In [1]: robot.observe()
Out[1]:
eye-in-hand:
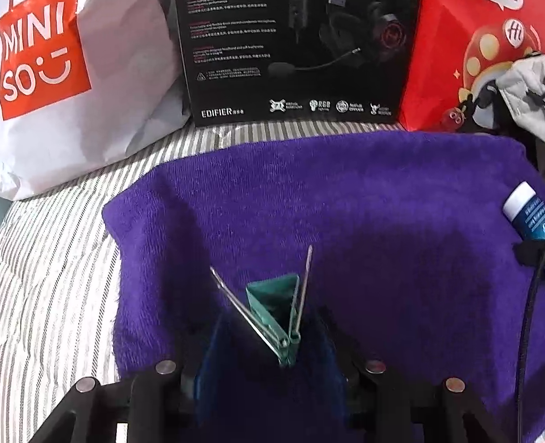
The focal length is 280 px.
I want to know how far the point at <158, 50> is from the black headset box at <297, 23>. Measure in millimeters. The distance is about 115 mm.
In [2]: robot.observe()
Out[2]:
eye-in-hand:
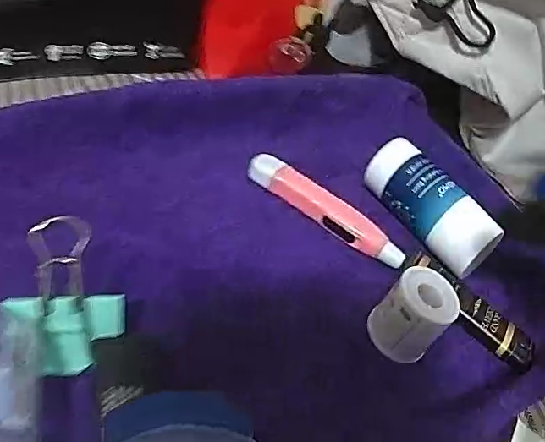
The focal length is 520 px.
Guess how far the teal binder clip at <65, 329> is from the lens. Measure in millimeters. It's 159 mm away.
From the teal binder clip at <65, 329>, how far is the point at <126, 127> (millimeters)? About 118 mm, straight-line.
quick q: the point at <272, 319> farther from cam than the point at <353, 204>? No.
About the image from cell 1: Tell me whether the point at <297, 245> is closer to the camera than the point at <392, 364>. No.
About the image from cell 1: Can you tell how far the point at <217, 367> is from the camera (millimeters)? The point at <217, 367> sits about 89 mm away.
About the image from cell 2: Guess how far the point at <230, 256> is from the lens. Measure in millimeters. Estimated at 226 mm.
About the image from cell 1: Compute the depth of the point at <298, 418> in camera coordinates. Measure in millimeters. 96 mm from the camera.
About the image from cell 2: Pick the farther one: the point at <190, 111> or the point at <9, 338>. The point at <190, 111> is the farther one.
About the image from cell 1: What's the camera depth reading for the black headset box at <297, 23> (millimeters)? Estimated at 185 mm.
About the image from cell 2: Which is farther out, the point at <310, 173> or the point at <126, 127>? The point at <310, 173> is further away.
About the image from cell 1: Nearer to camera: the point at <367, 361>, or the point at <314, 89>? The point at <367, 361>, I think.
